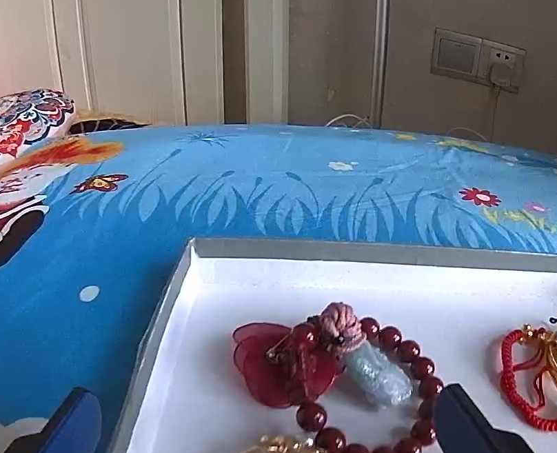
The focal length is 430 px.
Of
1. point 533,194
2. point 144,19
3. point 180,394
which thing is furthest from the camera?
point 144,19

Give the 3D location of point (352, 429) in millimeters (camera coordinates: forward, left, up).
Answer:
(162, -32, -84)

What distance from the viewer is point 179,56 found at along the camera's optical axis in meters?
0.770

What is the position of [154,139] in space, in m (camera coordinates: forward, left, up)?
(0.409, 0.123, 0.089)

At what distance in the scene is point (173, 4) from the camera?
0.715 m

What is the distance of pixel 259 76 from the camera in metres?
0.738

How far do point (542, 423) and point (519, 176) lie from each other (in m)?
0.304

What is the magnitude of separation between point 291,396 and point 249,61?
2.231 feet

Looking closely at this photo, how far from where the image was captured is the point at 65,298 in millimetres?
230

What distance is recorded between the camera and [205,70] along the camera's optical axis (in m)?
0.775

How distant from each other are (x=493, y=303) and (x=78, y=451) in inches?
8.72

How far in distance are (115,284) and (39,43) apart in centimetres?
86.7

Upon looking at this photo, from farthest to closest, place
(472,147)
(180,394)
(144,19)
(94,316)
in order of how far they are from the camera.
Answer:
(144,19) → (472,147) → (94,316) → (180,394)

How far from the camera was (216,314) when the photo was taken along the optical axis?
213 mm

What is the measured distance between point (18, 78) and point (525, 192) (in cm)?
106.9

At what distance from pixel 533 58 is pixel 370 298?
0.689m

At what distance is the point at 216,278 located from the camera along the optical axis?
229mm

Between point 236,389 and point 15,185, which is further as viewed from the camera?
point 15,185

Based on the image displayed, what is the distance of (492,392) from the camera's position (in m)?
0.174

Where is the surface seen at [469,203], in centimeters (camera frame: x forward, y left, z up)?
(33.3, -16.0, 2.3)

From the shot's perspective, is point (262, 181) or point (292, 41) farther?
point (292, 41)

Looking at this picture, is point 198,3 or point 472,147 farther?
point 198,3

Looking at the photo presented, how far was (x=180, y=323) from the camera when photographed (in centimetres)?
20.0
